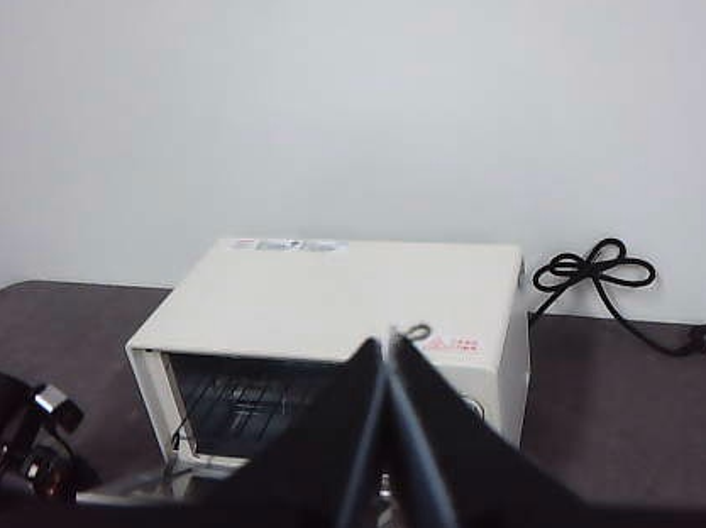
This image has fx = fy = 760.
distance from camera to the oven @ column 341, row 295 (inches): 30.1
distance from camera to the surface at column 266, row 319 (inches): 29.5
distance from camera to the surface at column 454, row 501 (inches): 3.2
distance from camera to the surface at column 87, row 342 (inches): 43.8
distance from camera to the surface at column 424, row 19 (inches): 33.9
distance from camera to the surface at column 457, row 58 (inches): 34.4
